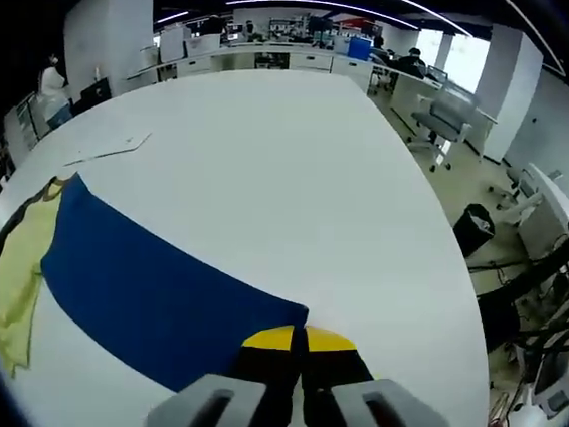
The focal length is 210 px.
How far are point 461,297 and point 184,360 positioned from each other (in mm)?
223

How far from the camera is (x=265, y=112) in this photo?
34.5 cm

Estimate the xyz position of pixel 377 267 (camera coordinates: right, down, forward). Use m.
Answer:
(0.072, 0.042, 0.150)

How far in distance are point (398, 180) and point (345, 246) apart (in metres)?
0.129

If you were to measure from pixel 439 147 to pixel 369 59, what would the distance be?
123.8 centimetres

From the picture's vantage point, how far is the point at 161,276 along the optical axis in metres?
0.139

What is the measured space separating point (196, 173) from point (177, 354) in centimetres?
18.5

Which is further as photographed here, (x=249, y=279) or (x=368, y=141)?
(x=368, y=141)

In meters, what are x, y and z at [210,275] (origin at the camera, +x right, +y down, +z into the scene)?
(-0.054, 0.044, 0.142)

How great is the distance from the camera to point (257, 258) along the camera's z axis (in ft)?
0.508

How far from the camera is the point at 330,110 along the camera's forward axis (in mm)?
369

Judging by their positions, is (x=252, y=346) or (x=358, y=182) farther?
(x=358, y=182)

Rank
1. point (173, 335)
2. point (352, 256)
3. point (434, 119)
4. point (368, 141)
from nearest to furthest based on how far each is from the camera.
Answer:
1. point (173, 335)
2. point (352, 256)
3. point (368, 141)
4. point (434, 119)

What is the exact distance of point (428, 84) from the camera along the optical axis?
1538 mm

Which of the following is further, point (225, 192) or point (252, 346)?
point (225, 192)

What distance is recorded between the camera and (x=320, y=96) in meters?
0.426

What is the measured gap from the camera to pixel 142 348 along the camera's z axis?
0.100 meters

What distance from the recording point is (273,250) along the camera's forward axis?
0.524ft

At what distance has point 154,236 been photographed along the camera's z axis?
163 millimetres

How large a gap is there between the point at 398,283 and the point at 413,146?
7.365 feet

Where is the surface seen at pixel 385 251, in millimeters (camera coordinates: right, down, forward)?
(84, 31, 160)

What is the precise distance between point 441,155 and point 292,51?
1908mm

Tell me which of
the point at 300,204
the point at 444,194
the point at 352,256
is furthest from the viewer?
the point at 444,194
